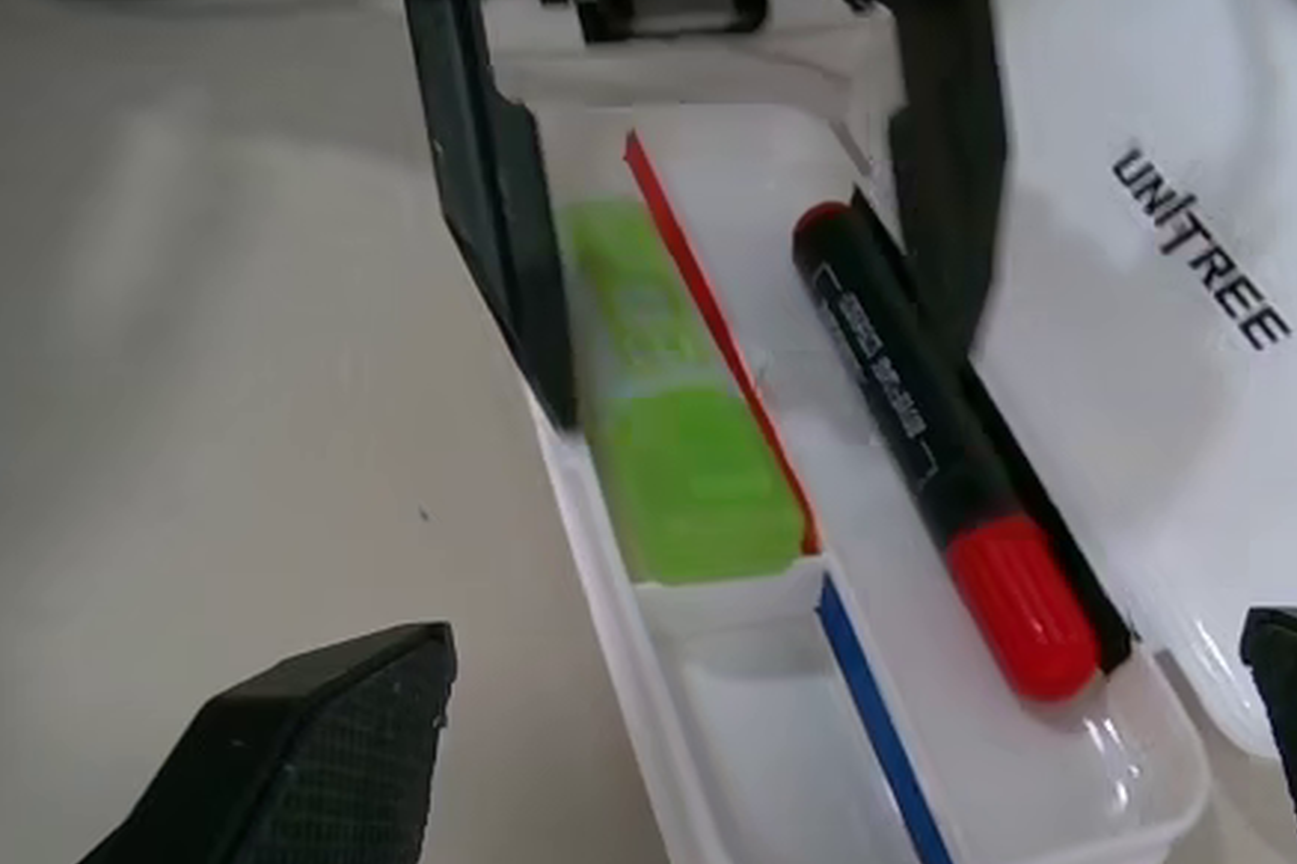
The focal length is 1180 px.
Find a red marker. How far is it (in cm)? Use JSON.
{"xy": [1001, 565], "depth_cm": 20.1}
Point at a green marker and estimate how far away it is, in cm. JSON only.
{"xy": [698, 497], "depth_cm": 19.3}
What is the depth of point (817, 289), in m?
0.244
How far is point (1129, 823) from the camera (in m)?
0.186
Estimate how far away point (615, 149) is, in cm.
27.3
